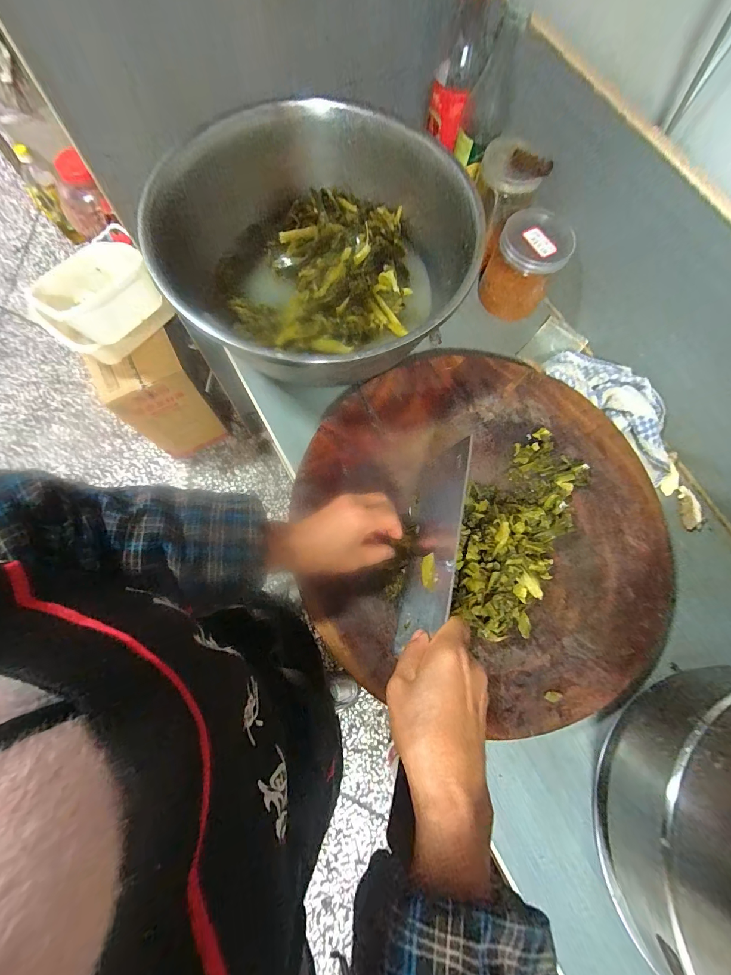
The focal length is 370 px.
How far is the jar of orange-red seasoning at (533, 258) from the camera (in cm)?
50.3
